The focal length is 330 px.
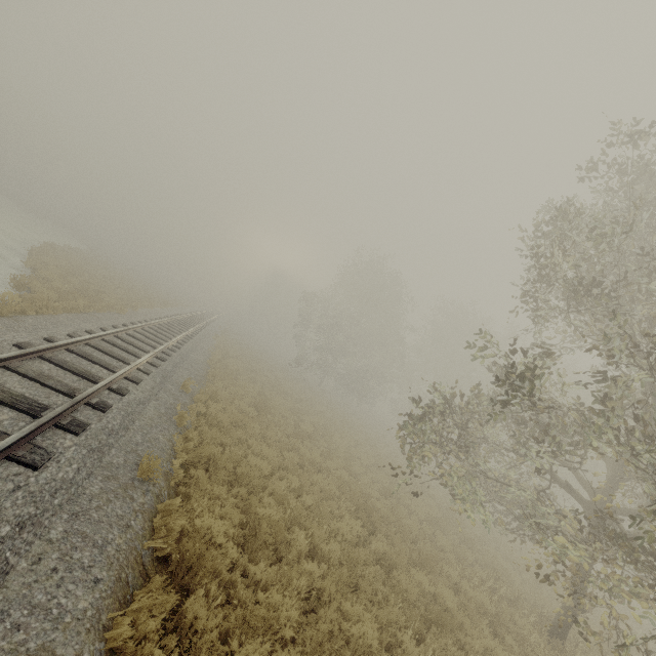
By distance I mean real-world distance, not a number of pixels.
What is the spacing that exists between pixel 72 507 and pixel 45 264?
19243mm

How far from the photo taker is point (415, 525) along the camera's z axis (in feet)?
37.9

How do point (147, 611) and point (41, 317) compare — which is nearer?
point (147, 611)

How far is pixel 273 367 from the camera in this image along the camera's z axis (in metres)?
32.8

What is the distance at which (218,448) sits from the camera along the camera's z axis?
29.2 feet

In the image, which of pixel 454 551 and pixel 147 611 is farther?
pixel 454 551

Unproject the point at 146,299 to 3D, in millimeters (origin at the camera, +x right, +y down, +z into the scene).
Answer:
(-15185, -2353, 27375)

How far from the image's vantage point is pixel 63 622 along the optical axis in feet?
10.4

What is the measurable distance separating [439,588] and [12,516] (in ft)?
28.7

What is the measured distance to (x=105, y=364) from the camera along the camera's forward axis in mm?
9016

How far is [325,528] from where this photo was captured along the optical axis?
8.12 meters

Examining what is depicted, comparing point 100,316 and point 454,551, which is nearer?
point 454,551

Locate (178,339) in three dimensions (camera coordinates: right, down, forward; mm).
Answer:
(-8120, 642, 17859)

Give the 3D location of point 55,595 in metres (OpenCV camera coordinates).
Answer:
(-2.77, 2.72, 3.34)

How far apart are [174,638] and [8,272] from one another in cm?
1808

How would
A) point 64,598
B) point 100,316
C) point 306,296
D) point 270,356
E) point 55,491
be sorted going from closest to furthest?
point 64,598 < point 55,491 < point 100,316 < point 306,296 < point 270,356

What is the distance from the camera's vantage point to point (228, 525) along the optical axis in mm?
6195

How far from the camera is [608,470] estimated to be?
35.1 ft

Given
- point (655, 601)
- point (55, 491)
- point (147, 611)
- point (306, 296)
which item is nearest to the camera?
point (147, 611)
